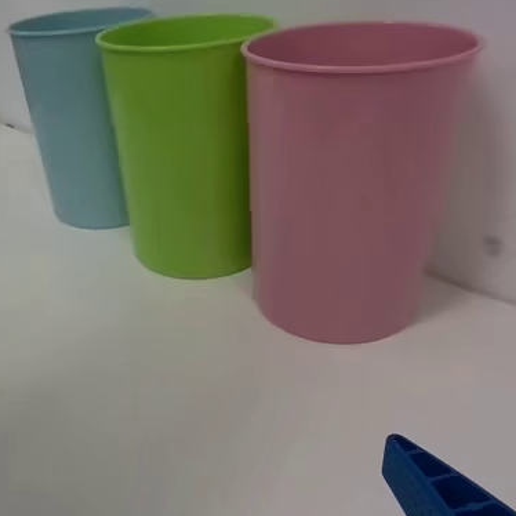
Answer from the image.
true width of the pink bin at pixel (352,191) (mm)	149
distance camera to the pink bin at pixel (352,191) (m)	0.377
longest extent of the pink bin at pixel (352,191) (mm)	264
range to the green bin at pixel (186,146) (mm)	471
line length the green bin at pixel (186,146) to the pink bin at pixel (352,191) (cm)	15.9
